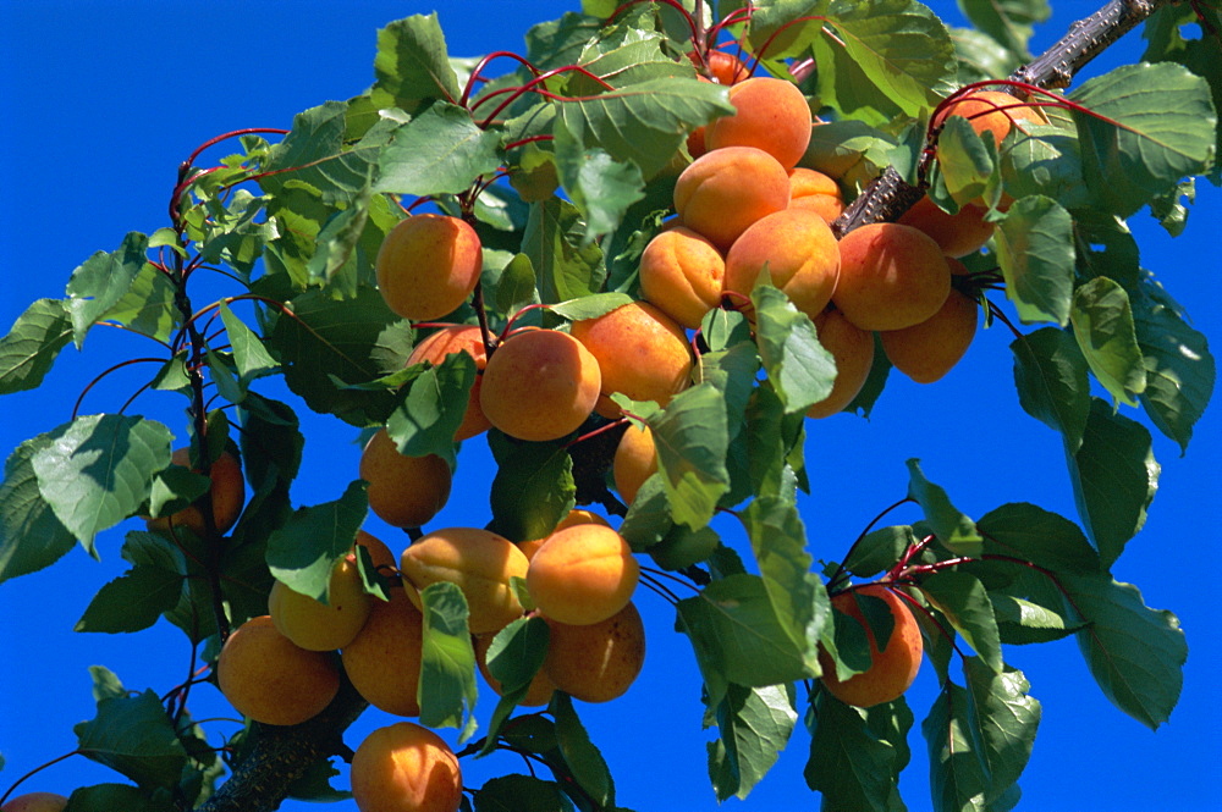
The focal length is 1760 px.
(1) I'm curious how long the yellow apricot seen at [387, 656] is.
Solution: About 48 mm.
(2) I'm wondering how far the green leaf seen at [1112, 479] is from the apricot seen at [469, 572].
Solution: About 277 mm.
(3) How wide is the apricot seen at [469, 572] where the fingers would close on it?
Solution: About 47 mm.
